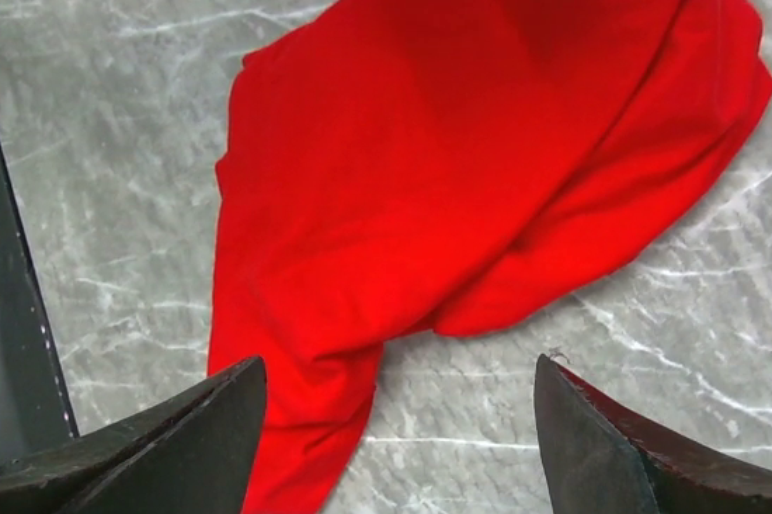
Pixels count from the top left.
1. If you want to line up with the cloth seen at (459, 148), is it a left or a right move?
Right
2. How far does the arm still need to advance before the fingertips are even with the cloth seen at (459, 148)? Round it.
Roughly 16 centimeters
